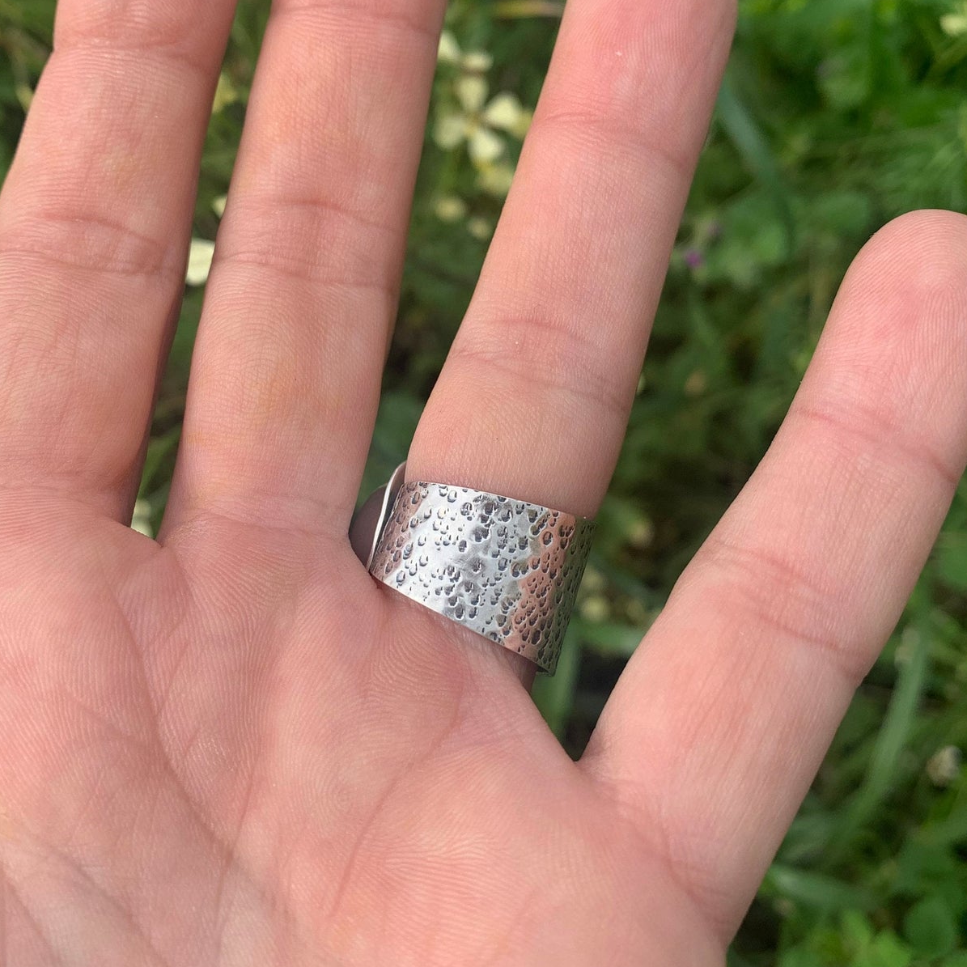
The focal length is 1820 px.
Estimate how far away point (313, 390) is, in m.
0.184
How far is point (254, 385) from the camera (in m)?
0.182
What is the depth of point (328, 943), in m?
0.161
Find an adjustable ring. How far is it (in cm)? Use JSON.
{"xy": [481, 562], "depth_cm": 17.7}
